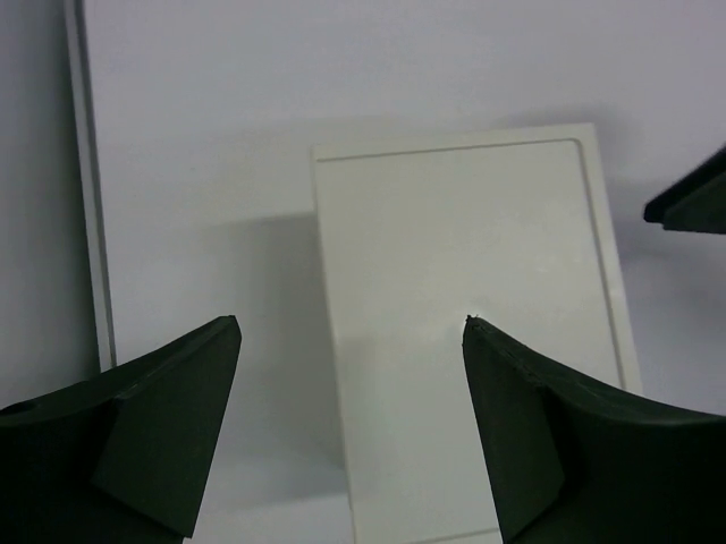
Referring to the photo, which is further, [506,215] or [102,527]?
[506,215]

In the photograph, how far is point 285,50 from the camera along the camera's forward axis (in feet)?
1.40

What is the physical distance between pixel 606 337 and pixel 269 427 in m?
0.27

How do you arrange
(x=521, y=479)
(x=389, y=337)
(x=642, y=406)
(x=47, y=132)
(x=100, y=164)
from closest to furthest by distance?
(x=642, y=406)
(x=521, y=479)
(x=389, y=337)
(x=100, y=164)
(x=47, y=132)

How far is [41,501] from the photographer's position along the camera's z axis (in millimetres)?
63

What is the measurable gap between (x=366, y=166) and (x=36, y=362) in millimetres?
340

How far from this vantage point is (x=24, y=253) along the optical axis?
0.39 metres

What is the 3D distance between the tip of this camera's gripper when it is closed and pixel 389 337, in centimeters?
9.6

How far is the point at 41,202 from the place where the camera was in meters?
0.41

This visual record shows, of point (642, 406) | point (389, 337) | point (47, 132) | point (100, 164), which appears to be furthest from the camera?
point (47, 132)

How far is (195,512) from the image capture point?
0.12 m

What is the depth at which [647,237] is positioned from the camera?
1.409 feet

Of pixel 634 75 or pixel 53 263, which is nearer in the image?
pixel 53 263

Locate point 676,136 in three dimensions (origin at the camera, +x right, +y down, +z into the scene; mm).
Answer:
(313, -138, 446)

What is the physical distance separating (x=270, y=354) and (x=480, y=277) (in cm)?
21.4

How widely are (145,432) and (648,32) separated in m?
0.57

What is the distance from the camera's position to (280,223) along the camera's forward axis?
403 mm

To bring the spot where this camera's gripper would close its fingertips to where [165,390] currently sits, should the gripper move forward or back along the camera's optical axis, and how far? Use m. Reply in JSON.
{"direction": "back", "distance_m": 0.052}

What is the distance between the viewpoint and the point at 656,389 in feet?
1.35

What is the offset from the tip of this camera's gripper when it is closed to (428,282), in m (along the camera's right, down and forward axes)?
(0.041, -0.013, 0.098)

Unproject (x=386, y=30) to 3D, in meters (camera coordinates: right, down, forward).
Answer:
(0.019, -0.239, 0.436)

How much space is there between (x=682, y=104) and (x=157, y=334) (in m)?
0.56

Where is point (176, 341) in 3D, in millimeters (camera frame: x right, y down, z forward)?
(-51, 19, 119)

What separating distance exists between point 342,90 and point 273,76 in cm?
6.6

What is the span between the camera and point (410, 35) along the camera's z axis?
0.44m

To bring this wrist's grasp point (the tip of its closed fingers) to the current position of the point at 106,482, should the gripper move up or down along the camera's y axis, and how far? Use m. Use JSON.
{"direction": "down", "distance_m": 0.018}

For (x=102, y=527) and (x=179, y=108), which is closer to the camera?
(x=102, y=527)
